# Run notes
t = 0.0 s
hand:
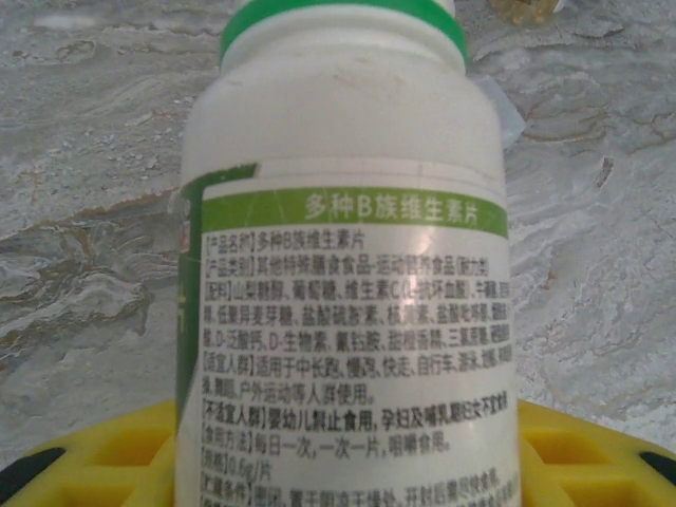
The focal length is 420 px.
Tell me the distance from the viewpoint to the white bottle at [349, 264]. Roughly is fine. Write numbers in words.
four centimetres

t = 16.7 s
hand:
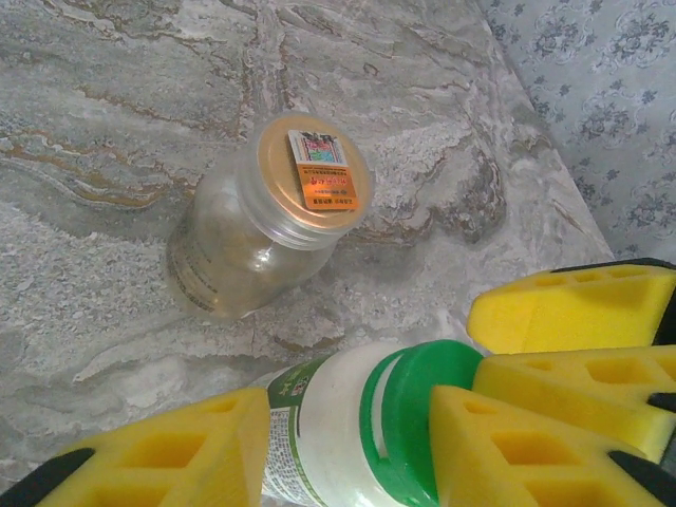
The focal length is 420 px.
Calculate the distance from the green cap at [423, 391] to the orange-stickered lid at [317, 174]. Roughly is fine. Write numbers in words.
six centimetres

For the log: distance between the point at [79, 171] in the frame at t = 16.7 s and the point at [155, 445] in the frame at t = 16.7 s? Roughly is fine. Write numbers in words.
fifteen centimetres

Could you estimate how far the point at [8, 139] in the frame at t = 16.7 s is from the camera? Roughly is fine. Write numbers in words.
sixteen centimetres

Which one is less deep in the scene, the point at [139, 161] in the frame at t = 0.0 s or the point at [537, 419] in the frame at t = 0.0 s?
the point at [537, 419] in the frame at t = 0.0 s

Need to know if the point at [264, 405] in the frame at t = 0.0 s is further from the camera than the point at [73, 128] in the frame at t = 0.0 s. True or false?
false

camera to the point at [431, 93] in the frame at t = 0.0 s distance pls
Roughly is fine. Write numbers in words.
five centimetres

